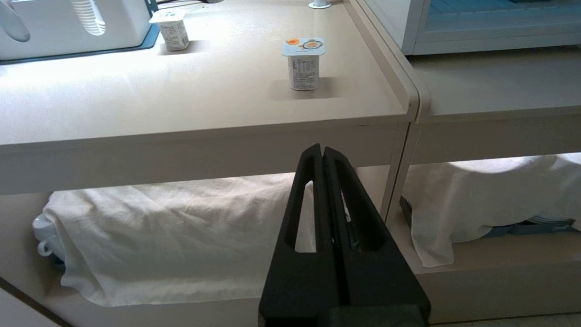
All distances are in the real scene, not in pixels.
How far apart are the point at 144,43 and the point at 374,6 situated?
0.483 meters

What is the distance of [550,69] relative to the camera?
0.505 meters

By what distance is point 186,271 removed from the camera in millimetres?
795

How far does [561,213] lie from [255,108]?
835 mm

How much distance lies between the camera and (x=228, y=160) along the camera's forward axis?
476mm

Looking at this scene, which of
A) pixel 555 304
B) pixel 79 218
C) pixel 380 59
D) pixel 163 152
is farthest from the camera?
pixel 555 304

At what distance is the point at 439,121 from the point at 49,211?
0.855 m

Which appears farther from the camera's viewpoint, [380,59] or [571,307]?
[571,307]

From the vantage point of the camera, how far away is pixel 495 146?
48.5 cm

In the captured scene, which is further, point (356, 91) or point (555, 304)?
point (555, 304)

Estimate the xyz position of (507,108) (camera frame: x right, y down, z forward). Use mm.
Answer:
(304, -77, 437)

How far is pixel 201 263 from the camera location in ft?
2.582

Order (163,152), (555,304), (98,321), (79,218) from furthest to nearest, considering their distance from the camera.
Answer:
(555,304) > (98,321) > (79,218) > (163,152)

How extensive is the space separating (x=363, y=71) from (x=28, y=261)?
862 millimetres

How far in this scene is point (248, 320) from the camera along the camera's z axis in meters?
0.892

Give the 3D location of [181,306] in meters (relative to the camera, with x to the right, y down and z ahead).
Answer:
(-0.277, 0.364, 0.798)

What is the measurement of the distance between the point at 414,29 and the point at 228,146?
1.136ft

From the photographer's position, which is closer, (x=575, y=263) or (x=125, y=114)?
(x=125, y=114)

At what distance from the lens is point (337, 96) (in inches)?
18.73

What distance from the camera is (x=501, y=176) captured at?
2.301 ft

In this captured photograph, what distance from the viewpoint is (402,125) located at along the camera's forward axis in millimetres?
455

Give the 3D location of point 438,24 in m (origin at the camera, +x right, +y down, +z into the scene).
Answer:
(0.246, -0.232, 0.524)

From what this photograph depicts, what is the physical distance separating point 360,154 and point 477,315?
899 millimetres
